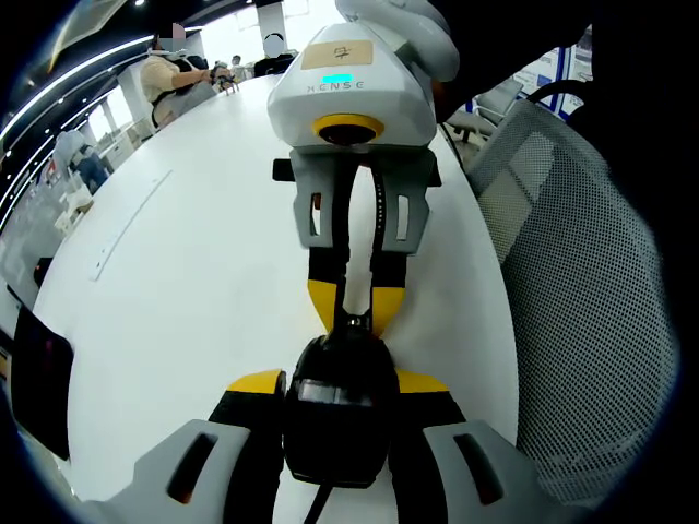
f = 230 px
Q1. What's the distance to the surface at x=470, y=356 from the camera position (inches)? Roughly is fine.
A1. 6 inches.

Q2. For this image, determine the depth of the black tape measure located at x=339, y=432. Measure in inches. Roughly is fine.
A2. 3 inches.

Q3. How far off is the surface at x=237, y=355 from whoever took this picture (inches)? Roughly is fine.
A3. 7 inches.

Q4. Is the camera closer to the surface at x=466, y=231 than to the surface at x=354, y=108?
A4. No.

